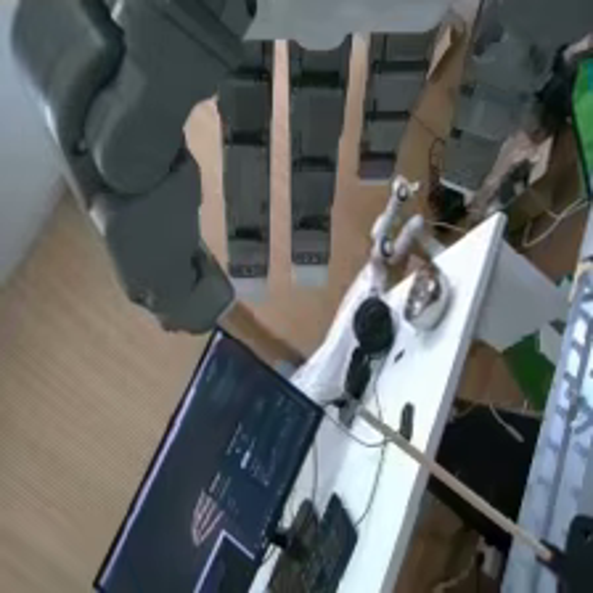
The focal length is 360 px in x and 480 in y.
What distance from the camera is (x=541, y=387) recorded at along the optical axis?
47.10 inches

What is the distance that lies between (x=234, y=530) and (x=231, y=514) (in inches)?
1.10

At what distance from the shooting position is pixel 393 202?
2711 mm

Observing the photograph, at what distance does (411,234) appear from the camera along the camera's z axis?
2.653 metres

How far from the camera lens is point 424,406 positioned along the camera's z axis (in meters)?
0.650

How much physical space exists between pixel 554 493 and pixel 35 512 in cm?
278.0

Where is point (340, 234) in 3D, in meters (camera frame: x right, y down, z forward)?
(0.300, -0.345, 2.740)

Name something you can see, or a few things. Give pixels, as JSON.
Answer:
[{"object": "dark holder", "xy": [573, 557]}, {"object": "chopstick", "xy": [456, 488]}]

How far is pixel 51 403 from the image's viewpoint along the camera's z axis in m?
2.312

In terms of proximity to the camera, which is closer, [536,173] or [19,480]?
[536,173]

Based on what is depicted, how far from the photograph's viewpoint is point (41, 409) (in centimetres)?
229.6

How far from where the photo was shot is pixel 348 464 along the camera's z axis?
0.849 metres

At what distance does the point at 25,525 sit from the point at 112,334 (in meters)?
0.969

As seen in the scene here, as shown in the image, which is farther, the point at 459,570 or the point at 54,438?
the point at 54,438

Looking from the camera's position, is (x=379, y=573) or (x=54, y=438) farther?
(x=54, y=438)

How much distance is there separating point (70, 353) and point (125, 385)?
391 mm

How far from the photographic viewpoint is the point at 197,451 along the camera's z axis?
893 mm

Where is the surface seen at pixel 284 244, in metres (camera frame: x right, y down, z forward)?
(-0.114, -0.274, 2.636)
